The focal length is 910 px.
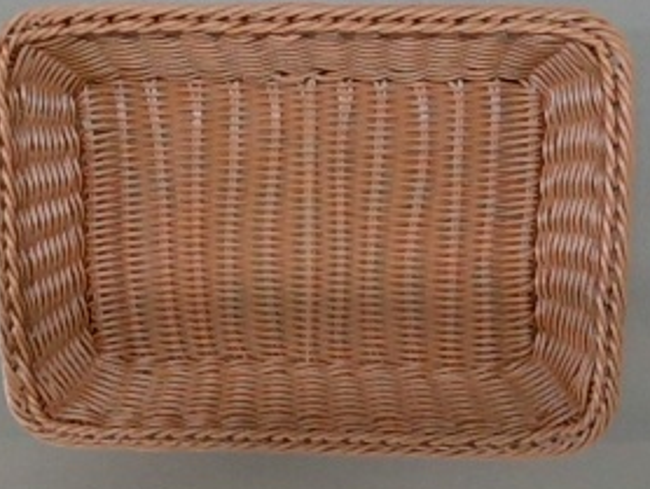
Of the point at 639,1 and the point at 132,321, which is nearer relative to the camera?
the point at 639,1

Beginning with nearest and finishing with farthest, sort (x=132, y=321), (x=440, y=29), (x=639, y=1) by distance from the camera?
(x=440, y=29) < (x=639, y=1) < (x=132, y=321)

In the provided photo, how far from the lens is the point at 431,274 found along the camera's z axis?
554 millimetres

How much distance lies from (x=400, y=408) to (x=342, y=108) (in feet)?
0.592

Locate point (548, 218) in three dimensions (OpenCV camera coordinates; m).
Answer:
(0.132, -0.015, 0.541)

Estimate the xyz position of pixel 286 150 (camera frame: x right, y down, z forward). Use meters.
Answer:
(-0.023, -0.056, 0.541)

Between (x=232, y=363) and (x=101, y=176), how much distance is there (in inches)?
5.55

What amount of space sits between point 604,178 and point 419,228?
11.3 cm

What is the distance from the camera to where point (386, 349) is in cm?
56.4

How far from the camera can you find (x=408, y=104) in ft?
1.755

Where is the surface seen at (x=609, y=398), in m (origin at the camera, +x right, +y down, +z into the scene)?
(0.156, 0.085, 0.506)

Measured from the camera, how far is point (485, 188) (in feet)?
1.785

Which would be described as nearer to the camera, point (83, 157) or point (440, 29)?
point (440, 29)

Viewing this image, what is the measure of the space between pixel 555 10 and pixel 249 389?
0.917 ft

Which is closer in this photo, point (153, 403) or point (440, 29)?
point (440, 29)

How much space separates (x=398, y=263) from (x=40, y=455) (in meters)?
0.261

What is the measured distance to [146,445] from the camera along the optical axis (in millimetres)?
523

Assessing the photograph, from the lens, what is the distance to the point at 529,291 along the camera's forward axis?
0.554m

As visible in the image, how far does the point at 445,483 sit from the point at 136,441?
0.197 m

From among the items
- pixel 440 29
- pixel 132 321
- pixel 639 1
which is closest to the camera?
pixel 440 29

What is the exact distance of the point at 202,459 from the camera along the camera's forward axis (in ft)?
1.897

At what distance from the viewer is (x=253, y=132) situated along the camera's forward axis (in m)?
0.539

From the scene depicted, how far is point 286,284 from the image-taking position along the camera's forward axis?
0.557m
